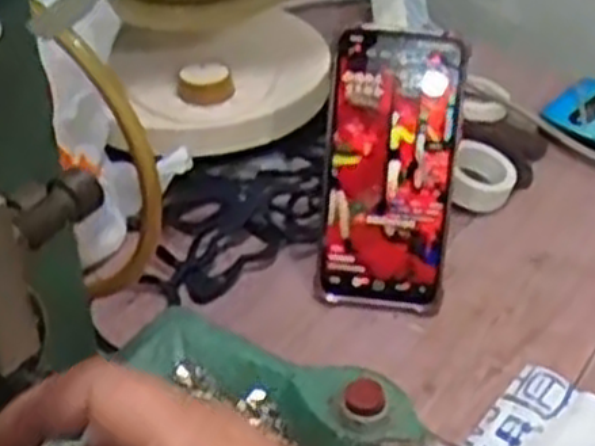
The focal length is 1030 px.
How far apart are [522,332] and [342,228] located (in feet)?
0.42

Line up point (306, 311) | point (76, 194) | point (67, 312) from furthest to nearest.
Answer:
point (306, 311), point (67, 312), point (76, 194)

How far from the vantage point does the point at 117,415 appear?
10.85 inches

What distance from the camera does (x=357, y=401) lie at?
1.584ft

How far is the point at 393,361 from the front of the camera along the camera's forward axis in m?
0.61

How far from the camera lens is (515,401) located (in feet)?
1.92

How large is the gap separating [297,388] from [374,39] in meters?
0.22

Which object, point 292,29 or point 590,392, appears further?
point 292,29

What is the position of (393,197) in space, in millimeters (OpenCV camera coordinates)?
(58, -15, 625)

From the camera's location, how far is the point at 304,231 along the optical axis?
68.7 centimetres

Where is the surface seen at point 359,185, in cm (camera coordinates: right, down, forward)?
(3.8, -2.3, 62.8)

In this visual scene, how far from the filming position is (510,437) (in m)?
0.57

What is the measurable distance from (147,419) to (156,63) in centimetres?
51.6

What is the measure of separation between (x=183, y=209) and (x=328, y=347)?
150mm

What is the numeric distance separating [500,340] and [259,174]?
0.701 feet

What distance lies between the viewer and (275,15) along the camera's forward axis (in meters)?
0.82

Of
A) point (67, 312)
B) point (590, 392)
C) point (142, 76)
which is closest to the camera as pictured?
point (67, 312)

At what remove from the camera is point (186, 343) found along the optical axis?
531 millimetres

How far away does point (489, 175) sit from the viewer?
2.392 ft

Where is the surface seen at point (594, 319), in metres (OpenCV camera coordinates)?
(0.188, 0.061, 0.644)

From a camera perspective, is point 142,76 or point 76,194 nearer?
point 76,194

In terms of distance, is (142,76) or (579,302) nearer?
(579,302)

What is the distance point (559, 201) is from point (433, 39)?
19.4 cm
